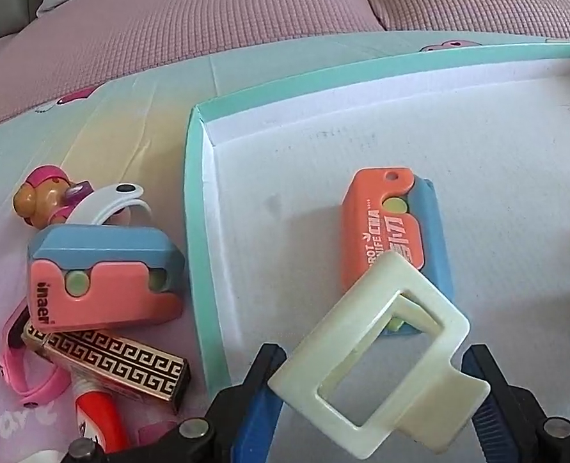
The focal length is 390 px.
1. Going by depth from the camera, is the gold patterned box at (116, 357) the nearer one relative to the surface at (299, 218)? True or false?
true
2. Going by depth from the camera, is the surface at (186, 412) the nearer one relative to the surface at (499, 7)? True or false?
true
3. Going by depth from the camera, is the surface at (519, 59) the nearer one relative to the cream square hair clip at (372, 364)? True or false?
false
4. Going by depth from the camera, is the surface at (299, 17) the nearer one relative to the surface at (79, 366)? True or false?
false
